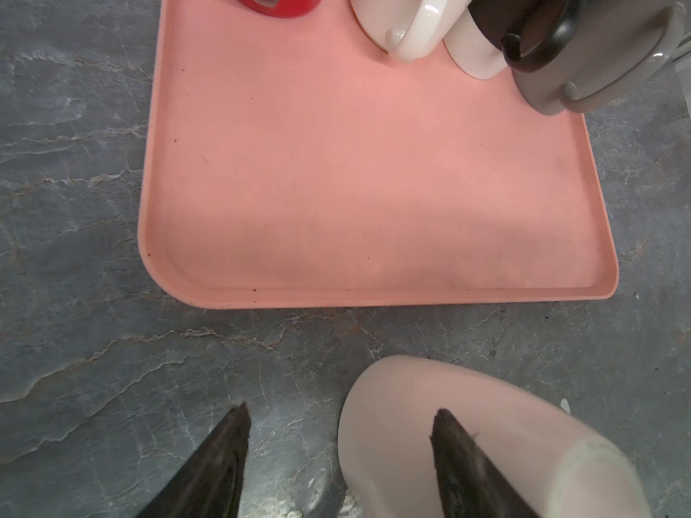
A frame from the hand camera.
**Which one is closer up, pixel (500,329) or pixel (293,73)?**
Pixel (293,73)

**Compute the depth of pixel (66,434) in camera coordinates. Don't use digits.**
Twelve centimetres

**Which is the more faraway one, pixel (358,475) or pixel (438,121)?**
Pixel (438,121)

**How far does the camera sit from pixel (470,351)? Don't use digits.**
Twenty-one centimetres

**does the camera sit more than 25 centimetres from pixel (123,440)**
No

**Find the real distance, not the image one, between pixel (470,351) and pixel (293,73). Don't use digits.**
Twenty-two centimetres

